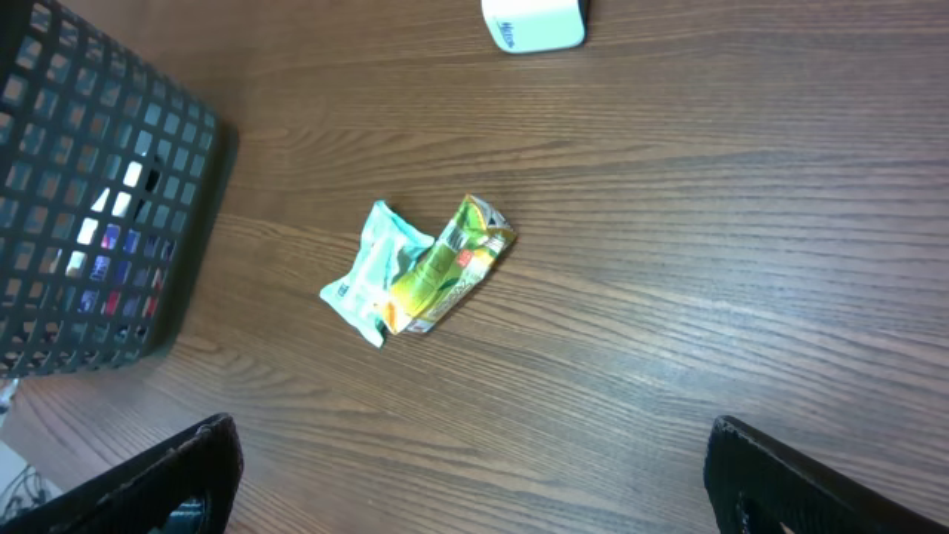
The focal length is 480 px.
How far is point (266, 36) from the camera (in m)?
0.682
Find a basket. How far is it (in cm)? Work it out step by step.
Position in the image: (116, 149)
Edges: (118, 43), (118, 365)
Span in pixels = 365 - 43 = 322 px
Actual span ≈ 35.7 cm
Distance from the camera = focal length · actual span / span in pixels = 480 · 35.7 / 322 = 53.2 cm
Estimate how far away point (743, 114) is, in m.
0.373
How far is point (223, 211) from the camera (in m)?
0.639
